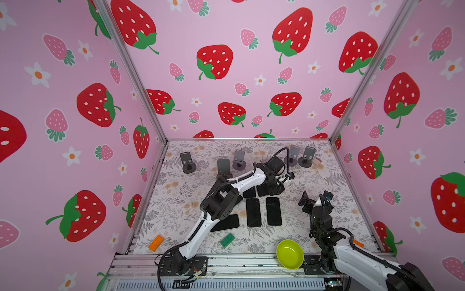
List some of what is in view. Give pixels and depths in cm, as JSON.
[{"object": "black phone on right stand", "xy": [274, 216], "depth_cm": 87.6}, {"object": "black phone lying flat", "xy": [252, 205], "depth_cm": 92.7}, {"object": "lime green bowl", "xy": [290, 253], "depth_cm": 77.9}, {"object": "orange brick", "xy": [156, 243], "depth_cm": 80.0}, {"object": "green lego brick", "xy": [230, 238], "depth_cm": 81.8}]
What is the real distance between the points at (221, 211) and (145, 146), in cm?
70.9
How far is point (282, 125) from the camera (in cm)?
117.6
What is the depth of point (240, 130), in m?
1.218
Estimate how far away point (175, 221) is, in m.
0.879
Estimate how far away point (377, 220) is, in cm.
86.7
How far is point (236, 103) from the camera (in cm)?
105.6
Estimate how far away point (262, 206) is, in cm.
92.8
